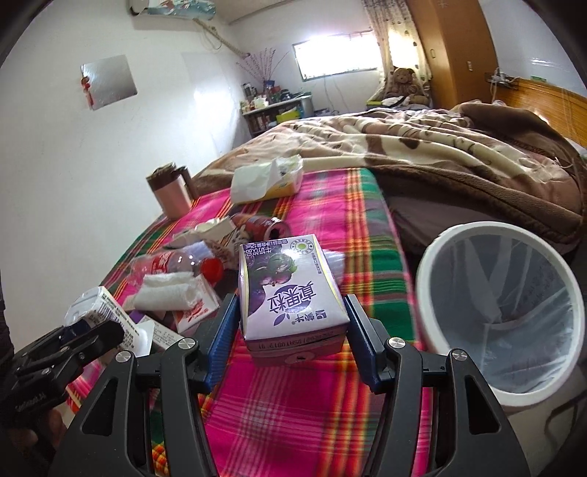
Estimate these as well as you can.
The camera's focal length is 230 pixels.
- Suppose the right side of the image were blacked out. Would the plastic bottle located at 165,262 be hidden?
- No
- Is the claim 'the plastic bottle located at 165,262 is not on the right side of the photo' correct?
- Yes
